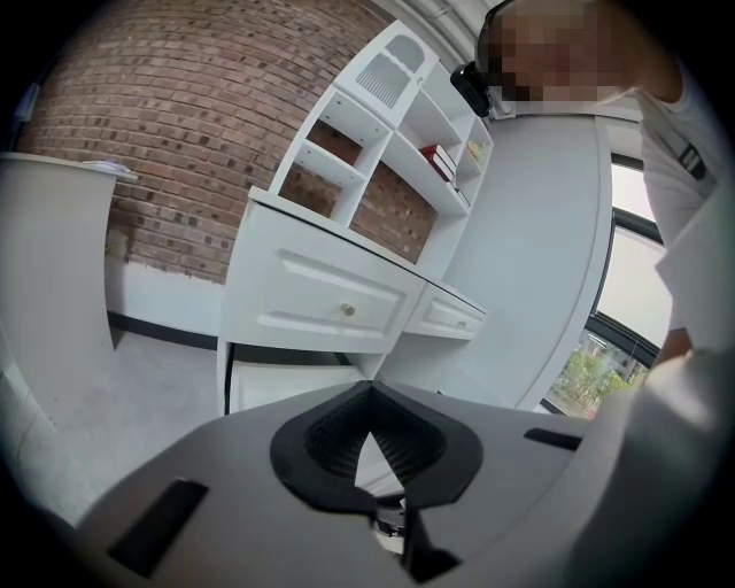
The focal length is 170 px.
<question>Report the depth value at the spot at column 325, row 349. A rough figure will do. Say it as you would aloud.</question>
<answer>thirty-four centimetres</answer>
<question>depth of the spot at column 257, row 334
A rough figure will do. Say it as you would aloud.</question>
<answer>twenty-five centimetres</answer>
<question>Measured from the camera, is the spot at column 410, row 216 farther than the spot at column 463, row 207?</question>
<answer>yes</answer>
